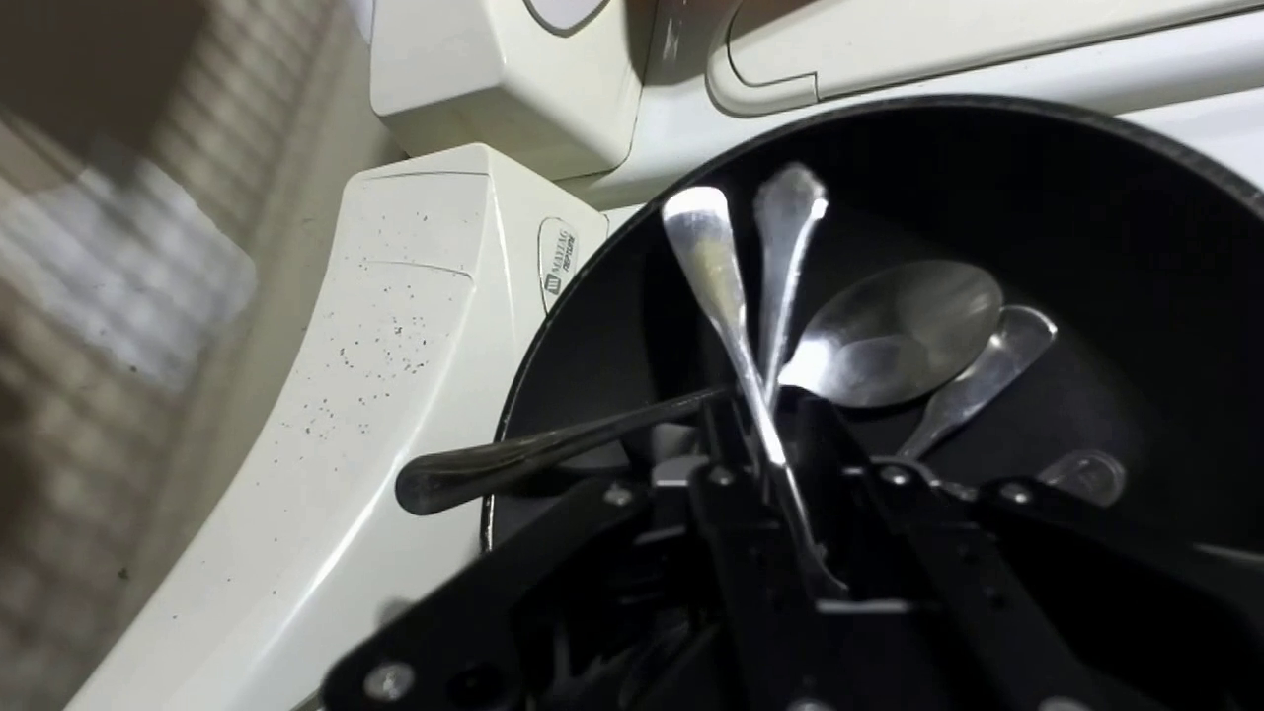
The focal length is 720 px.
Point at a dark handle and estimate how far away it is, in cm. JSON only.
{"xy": [445, 480], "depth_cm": 22.4}
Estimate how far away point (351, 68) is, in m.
0.741
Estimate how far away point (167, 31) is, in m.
0.570
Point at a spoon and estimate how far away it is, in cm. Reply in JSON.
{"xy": [897, 334], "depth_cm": 19.9}
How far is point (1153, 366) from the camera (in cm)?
17.2
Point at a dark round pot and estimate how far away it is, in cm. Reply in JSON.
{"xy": [1020, 186], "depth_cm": 18.7}
